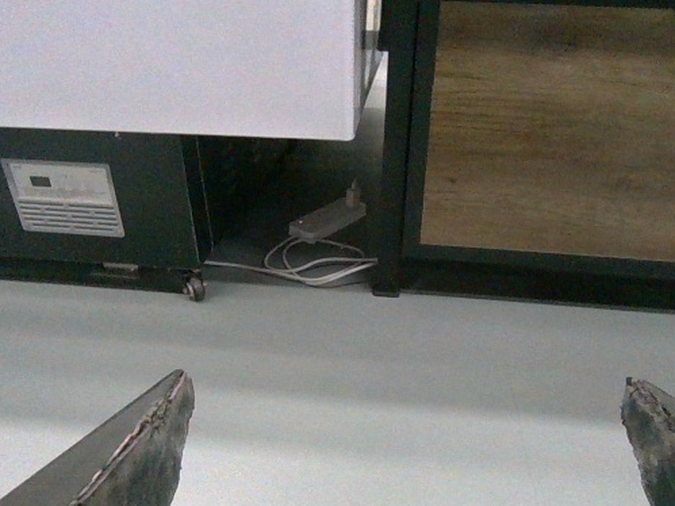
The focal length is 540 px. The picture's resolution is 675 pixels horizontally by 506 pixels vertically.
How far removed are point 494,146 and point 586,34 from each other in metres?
0.21

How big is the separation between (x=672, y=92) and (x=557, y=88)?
17.7 cm

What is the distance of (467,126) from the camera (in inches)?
35.37

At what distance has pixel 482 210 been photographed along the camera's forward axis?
3.176 feet

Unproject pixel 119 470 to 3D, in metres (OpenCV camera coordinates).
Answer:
(-0.030, 0.030, 0.074)

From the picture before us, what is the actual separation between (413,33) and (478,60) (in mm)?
111

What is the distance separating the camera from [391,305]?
1.03 meters

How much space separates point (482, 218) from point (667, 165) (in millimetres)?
316

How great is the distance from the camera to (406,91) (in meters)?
0.87

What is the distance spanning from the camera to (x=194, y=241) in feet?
3.36

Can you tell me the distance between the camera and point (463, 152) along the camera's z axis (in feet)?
3.02

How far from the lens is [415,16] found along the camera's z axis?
0.82 m

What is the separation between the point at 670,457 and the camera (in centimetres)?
8.2

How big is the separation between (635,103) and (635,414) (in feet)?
2.96

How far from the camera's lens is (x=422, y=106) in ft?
2.90

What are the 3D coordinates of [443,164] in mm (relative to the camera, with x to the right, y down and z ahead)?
(183, -153, 936)

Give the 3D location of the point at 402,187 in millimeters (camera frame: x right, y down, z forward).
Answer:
(115, -115, 956)
